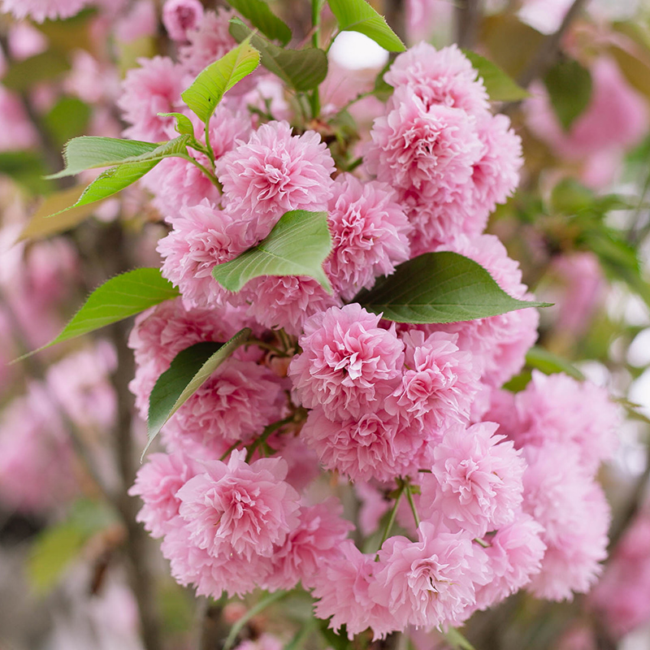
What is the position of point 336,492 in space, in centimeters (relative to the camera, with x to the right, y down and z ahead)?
(1, 20, 74)

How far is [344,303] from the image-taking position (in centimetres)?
36

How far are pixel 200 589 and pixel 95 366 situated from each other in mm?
916

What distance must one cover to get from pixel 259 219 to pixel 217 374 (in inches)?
3.7

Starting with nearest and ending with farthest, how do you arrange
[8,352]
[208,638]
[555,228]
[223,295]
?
[223,295] → [208,638] → [555,228] → [8,352]

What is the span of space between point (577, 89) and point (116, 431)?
0.72 metres

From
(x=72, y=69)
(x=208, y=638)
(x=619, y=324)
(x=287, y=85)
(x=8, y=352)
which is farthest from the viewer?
(x=8, y=352)

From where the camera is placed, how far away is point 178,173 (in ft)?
1.19

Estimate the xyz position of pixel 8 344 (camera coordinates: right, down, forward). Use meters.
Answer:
(-0.68, 0.04, 1.32)

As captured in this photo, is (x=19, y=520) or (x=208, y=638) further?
(x=19, y=520)

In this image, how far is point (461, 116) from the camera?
0.35 m

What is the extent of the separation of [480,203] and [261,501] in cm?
22

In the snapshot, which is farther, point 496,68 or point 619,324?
point 619,324

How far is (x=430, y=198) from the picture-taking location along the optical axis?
13.8 inches

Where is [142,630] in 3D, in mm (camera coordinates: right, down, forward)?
(-249, 417, 842)

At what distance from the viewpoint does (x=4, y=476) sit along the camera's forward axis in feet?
4.07

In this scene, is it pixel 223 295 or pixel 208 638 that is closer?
pixel 223 295

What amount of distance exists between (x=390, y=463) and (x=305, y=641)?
0.34 meters

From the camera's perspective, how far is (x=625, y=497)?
0.91m

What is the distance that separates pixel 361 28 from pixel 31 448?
1133mm

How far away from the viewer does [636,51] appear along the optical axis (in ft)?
2.72

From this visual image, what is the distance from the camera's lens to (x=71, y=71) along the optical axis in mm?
847

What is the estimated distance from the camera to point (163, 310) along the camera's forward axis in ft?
1.21
